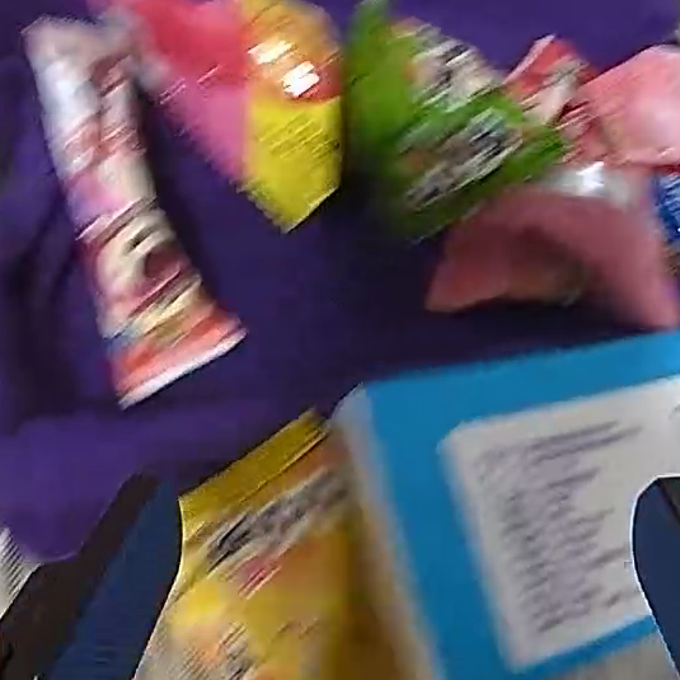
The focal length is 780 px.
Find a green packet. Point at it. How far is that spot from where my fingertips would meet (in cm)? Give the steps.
Where the fingertips would meet: pixel (404, 489), depth ≈ 13.1 cm
Green packet: pixel (431, 122), depth ≈ 22.7 cm
Ahead = object depth − fingertip depth = 22.7 − 13.1 = 9.6 cm
Right of the fingertips ≈ 0.8 cm
Down from the fingertips ≈ -8.3 cm
Straight-line distance = √(ahead² + right² + down²) = √(9.6² + 0.8² + (-8.3)²) = 12.7 cm
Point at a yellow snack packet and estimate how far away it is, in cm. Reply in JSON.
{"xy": [268, 604], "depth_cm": 17.4}
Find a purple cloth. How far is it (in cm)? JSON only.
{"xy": [326, 300], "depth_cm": 26.4}
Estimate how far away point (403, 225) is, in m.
0.274
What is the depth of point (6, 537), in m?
0.194
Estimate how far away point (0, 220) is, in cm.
21.2
